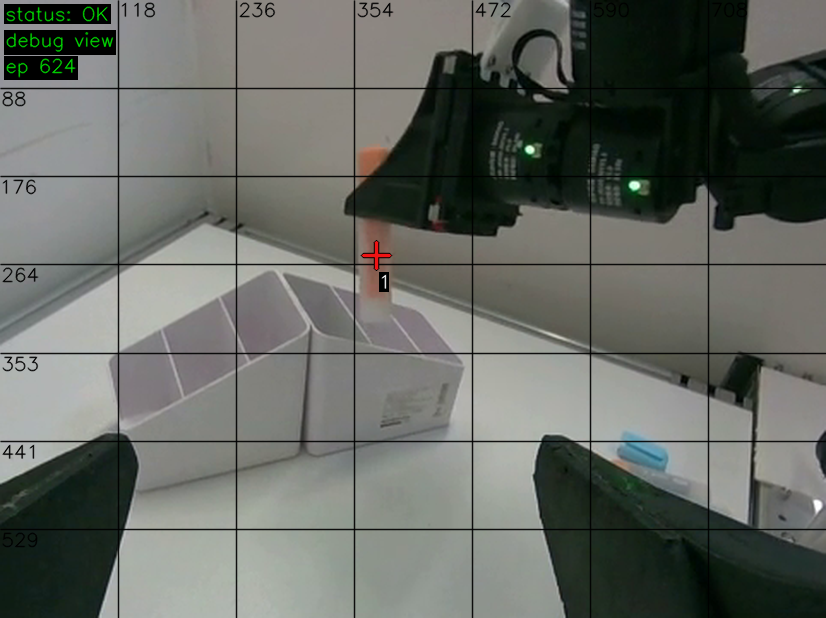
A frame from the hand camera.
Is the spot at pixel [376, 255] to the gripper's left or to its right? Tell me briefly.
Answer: Easy: right.
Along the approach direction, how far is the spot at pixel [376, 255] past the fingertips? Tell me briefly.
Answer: 0.260 m or so.
